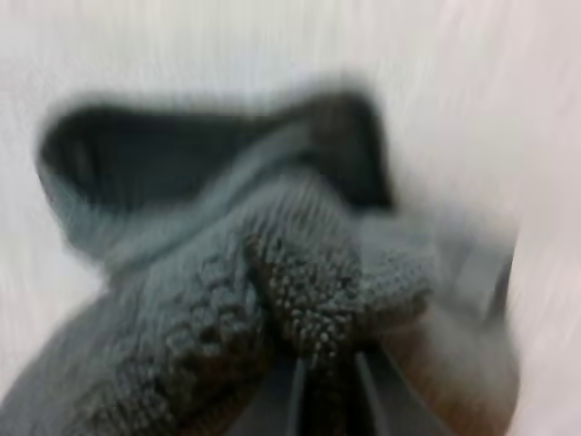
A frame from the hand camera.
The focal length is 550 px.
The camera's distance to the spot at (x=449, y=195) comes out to 11 inches.
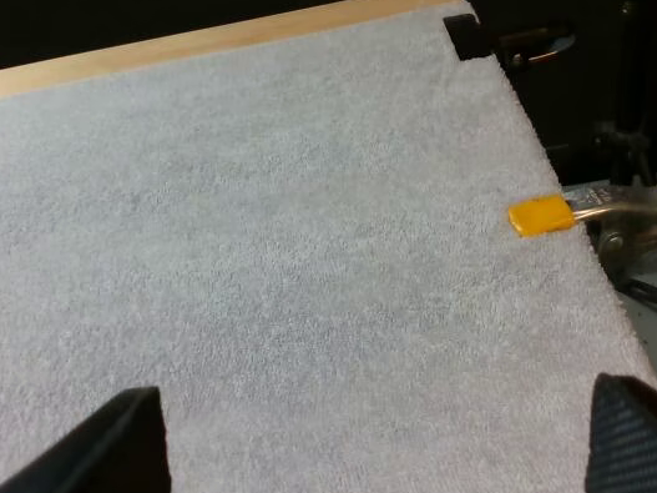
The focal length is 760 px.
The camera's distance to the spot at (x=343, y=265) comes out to 18 inches.
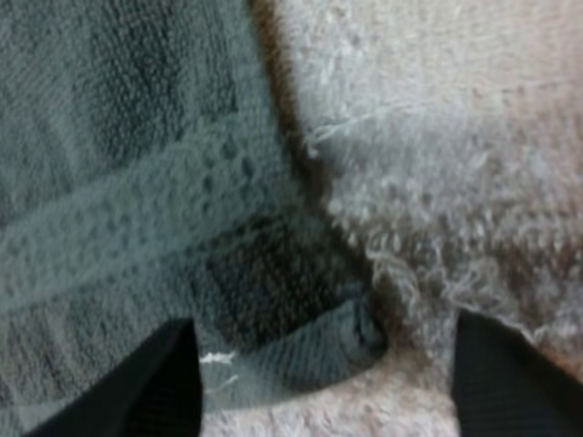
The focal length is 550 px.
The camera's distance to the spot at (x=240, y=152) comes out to 5 inches.
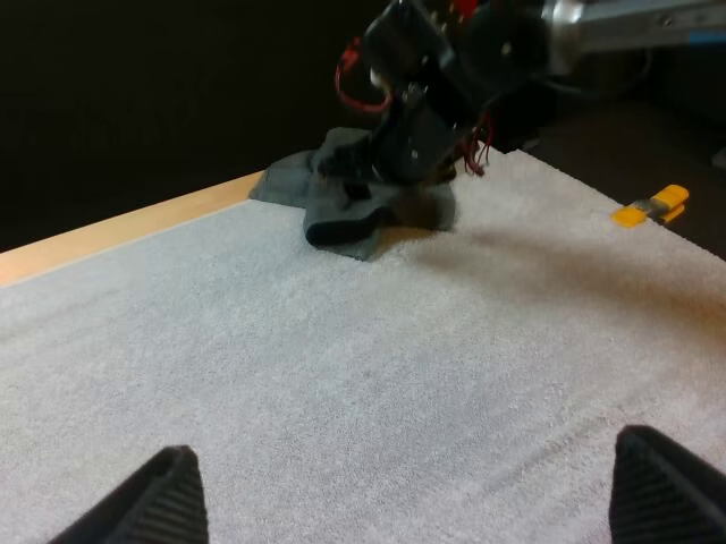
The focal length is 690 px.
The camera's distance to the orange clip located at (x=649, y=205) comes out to 28 inches.
